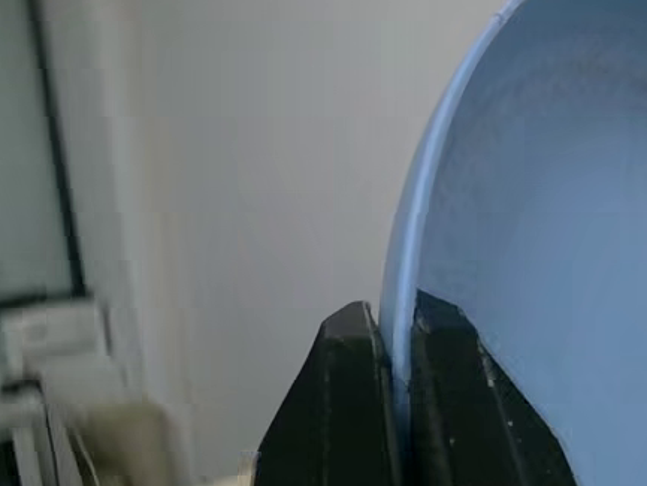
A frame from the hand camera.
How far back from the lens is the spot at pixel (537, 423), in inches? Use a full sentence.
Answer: The spot at pixel (537, 423) lies at roughly 2.5 inches from the camera.
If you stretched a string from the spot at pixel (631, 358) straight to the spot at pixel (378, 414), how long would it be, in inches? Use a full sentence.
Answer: The straight-line distance between the spot at pixel (631, 358) and the spot at pixel (378, 414) is 3.9 inches.
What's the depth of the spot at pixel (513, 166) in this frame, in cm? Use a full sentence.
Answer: The camera sees the spot at pixel (513, 166) at a depth of 12.5 centimetres.
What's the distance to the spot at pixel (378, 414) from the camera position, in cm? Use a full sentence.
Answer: The estimated depth of the spot at pixel (378, 414) from the camera is 6.4 centimetres.
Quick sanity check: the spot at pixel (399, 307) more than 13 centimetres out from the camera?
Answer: no
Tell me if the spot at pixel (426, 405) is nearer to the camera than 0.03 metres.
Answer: no
